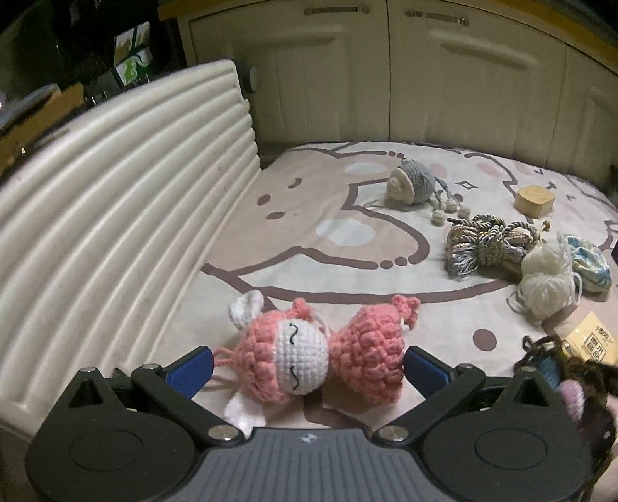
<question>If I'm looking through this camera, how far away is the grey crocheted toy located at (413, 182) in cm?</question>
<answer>29.4 centimeters</answer>
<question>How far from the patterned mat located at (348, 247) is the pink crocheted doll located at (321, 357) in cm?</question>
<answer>14.4 centimeters</answer>
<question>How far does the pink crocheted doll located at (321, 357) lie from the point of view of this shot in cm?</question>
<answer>15.6 centimeters</answer>
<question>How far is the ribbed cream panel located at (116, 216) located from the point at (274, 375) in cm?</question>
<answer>16.4 centimeters</answer>
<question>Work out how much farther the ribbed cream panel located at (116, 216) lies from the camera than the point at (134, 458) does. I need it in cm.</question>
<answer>13.5 centimeters</answer>
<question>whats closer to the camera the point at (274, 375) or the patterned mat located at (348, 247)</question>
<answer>the point at (274, 375)</answer>
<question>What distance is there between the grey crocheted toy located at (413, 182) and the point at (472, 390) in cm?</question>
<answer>27.0 centimeters</answer>
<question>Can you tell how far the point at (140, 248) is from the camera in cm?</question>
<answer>21.3 centimeters</answer>
